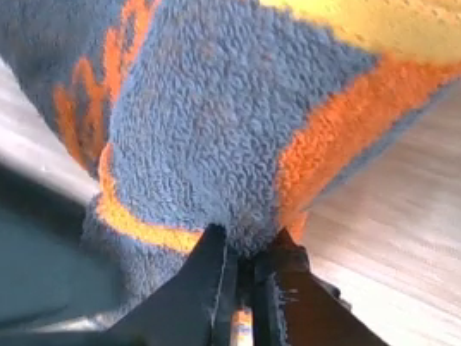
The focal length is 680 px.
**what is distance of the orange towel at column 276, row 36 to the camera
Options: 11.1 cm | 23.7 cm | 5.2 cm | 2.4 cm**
11.1 cm

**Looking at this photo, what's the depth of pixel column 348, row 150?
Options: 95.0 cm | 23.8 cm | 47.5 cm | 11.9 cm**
11.9 cm

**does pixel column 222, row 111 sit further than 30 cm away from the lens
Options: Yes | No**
No

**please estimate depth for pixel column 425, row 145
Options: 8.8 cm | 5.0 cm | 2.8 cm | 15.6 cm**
15.6 cm

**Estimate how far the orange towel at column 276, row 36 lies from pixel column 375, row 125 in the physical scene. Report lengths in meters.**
0.023 m

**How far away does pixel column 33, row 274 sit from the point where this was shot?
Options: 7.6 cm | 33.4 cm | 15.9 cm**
15.9 cm

